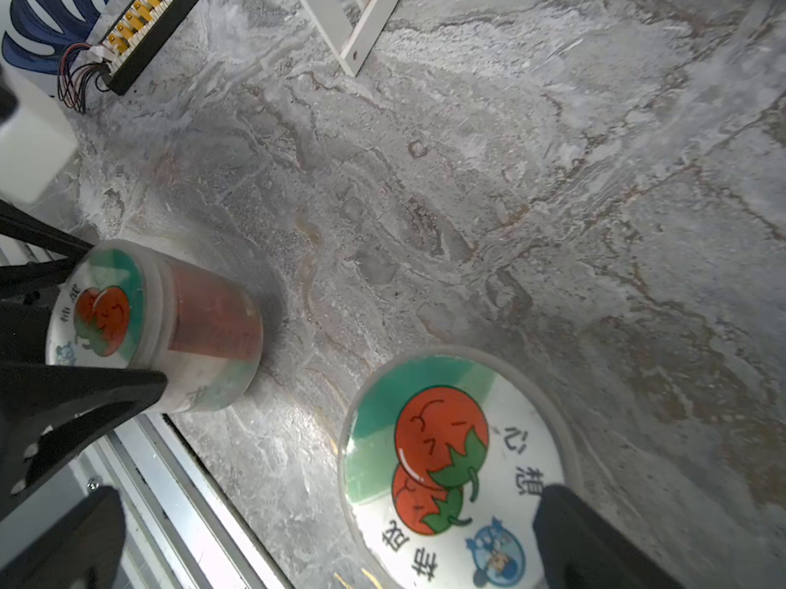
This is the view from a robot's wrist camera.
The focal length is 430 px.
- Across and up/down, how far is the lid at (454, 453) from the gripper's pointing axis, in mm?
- right 41 millimetres / down 33 millimetres
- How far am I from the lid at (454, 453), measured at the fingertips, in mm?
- 69 millimetres
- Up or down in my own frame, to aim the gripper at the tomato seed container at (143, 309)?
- down
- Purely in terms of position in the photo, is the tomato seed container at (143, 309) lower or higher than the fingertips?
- higher
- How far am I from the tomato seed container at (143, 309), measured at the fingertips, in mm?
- 147 millimetres
